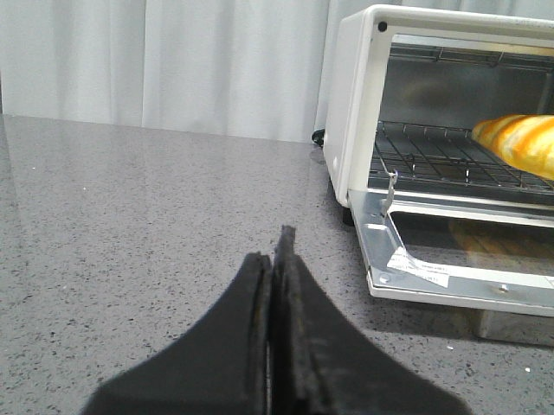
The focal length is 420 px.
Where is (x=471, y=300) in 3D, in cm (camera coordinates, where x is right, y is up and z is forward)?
(11.7, -6.8, 25.9)

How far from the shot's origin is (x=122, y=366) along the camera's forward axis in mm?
229

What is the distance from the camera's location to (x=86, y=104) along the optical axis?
76.8 cm

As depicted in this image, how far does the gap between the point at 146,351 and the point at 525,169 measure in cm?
34.7

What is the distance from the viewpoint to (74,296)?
0.926 feet

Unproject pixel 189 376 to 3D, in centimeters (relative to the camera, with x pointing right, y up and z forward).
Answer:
(-1.2, -2.7, 6.0)

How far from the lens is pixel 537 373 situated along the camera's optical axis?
25.1 cm

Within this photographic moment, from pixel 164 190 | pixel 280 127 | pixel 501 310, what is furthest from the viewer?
pixel 280 127

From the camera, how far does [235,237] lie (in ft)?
1.266

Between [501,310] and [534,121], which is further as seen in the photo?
[534,121]

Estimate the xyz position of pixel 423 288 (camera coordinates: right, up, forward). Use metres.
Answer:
(0.090, -0.062, 0.263)

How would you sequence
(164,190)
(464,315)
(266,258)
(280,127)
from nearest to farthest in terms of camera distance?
(266,258)
(464,315)
(164,190)
(280,127)

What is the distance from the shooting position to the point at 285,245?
0.416ft

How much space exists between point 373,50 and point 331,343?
1.081 ft

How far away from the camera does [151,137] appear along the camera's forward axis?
2.376ft

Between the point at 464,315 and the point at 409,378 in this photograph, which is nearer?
the point at 409,378

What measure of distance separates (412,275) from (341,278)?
2.82 inches

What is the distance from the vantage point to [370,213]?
0.361m

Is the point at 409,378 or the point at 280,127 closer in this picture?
the point at 409,378

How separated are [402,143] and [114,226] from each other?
40.4 cm

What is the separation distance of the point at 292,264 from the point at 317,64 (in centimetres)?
67.6

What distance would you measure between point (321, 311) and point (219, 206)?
14.76 inches

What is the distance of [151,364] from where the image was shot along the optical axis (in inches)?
2.49
